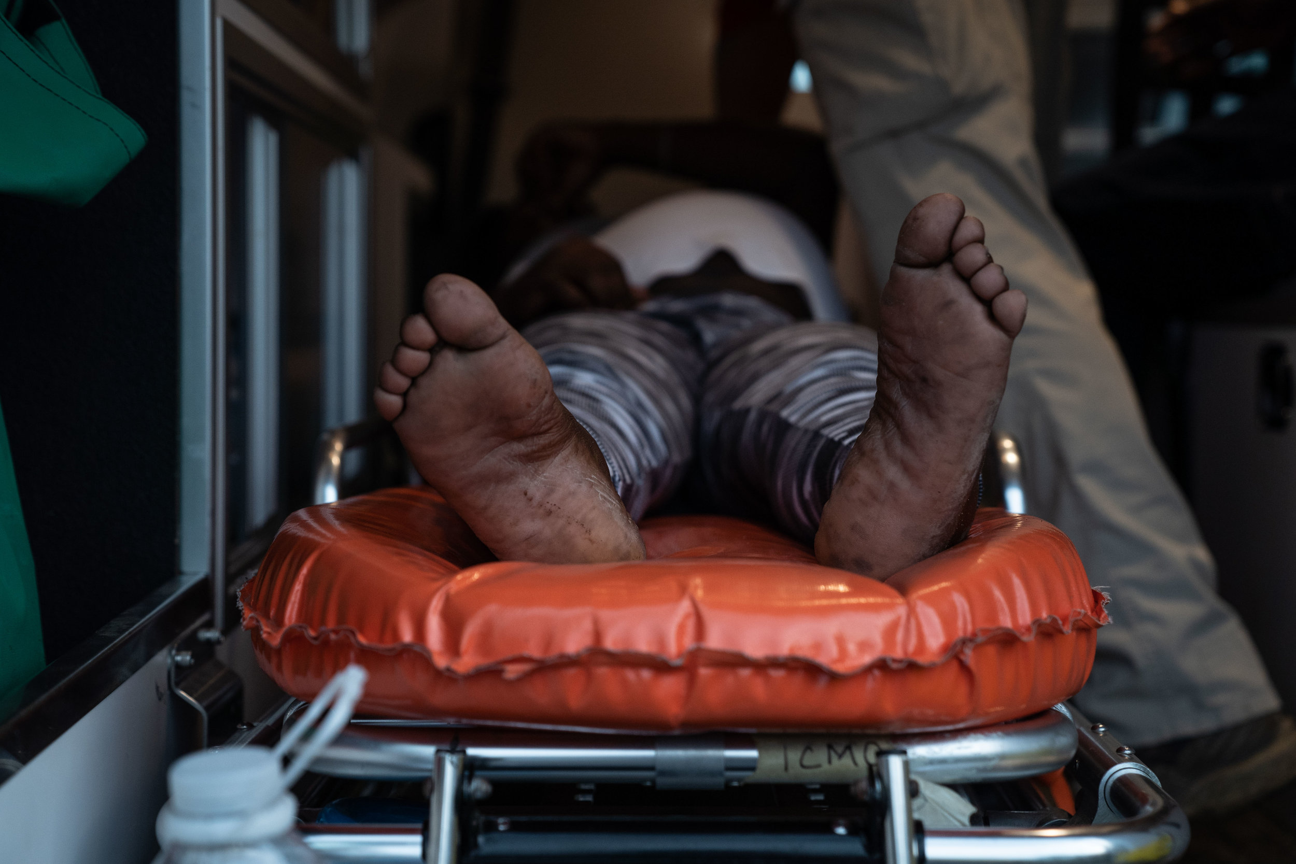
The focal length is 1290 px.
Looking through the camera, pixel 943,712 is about 74 centimeters away.
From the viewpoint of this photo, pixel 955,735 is 76 centimeters away.
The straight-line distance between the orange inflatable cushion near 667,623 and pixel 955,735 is 19 centimeters.
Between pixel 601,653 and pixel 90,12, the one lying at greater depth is pixel 90,12.
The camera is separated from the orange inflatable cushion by 72 centimeters.
